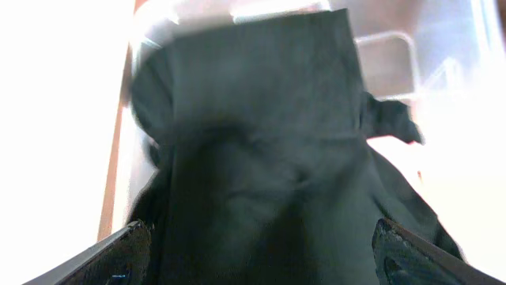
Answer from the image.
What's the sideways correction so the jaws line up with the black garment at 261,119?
right 0.6 centimeters
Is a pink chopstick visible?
no
